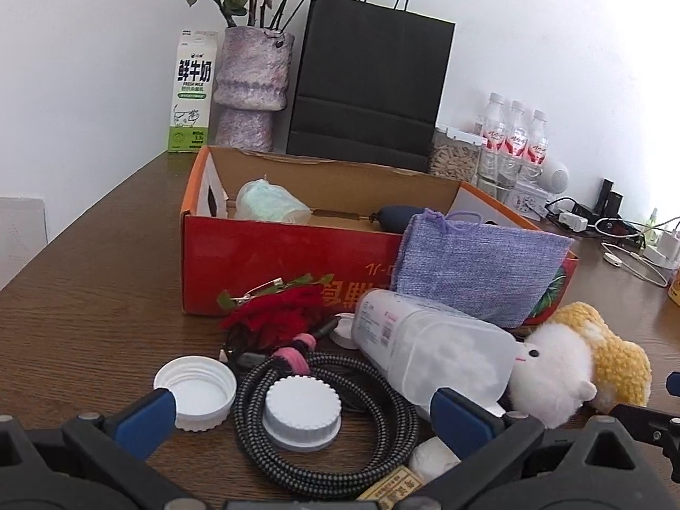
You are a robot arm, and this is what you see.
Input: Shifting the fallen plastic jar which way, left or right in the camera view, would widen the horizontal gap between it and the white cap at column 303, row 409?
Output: right
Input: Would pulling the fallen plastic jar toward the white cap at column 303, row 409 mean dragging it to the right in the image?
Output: no
